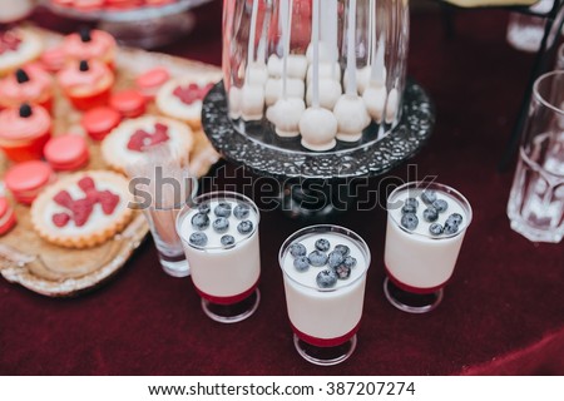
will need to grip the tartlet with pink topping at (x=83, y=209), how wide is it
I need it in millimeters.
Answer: 80 mm
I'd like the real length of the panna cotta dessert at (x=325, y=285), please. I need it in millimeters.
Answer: 91 mm
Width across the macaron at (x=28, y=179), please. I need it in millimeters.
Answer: 39 mm
